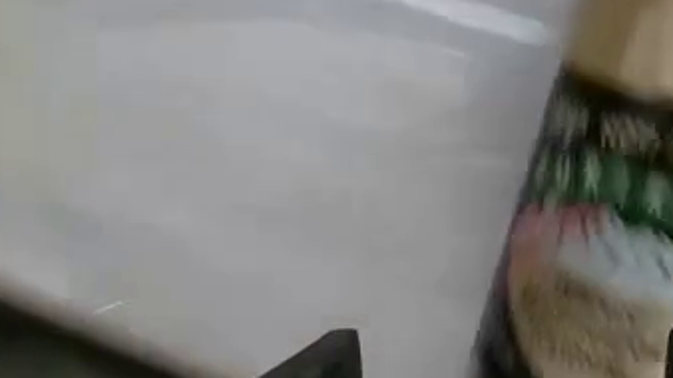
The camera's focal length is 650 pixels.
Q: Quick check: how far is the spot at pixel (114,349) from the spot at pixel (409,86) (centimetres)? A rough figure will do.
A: approx. 15 centimetres
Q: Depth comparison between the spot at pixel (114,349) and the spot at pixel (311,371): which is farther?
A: the spot at pixel (114,349)
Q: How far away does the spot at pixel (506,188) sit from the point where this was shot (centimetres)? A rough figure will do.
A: approx. 17 centimetres
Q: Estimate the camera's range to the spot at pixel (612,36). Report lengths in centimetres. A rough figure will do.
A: approx. 11 centimetres
